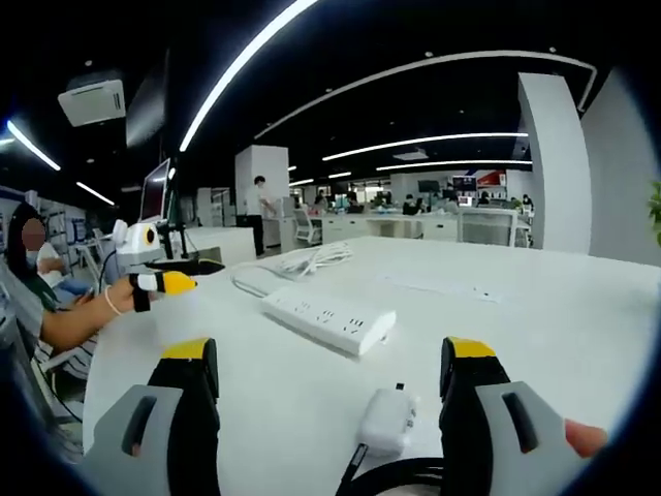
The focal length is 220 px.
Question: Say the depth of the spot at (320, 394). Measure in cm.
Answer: 18.7cm.

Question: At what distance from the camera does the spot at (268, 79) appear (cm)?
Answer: 229.1cm.

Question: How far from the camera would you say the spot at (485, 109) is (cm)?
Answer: 234.6cm.

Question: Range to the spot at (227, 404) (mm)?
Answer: 157mm.

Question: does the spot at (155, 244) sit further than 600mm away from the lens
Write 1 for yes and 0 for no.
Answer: 0

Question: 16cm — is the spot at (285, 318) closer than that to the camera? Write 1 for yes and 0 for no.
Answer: 0

